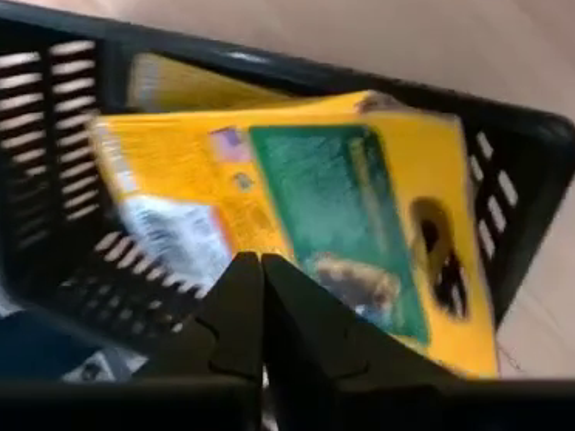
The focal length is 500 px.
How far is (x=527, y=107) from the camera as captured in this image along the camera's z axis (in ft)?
0.474

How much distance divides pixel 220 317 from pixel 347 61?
0.341ft

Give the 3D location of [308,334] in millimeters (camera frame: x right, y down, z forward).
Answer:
(3, 16, 71)

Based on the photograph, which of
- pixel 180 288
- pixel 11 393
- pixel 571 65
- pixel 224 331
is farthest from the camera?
pixel 180 288

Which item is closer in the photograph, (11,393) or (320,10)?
(11,393)

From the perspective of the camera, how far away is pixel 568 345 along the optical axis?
177 mm

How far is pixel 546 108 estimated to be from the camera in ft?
0.475

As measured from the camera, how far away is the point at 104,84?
179 millimetres

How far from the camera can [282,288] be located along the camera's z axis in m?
0.086

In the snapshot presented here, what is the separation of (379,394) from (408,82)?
116 mm

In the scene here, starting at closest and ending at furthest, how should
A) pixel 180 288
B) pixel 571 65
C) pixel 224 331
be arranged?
pixel 224 331, pixel 571 65, pixel 180 288

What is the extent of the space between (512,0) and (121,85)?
0.414 feet

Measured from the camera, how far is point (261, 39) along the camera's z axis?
157 millimetres

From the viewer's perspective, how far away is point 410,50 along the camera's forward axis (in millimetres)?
147

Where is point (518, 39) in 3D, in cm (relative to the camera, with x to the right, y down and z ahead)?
(6.0, -4.6, 13.8)

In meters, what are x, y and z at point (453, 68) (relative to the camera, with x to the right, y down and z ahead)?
(0.046, -0.041, 0.146)

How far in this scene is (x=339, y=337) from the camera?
0.232 feet

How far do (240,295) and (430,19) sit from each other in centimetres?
10.1

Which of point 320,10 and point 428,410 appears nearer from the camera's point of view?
point 428,410

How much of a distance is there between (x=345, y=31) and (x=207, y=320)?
0.107 m

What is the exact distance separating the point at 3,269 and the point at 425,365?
0.181m

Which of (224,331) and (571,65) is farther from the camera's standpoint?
(571,65)

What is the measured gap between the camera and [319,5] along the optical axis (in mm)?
148
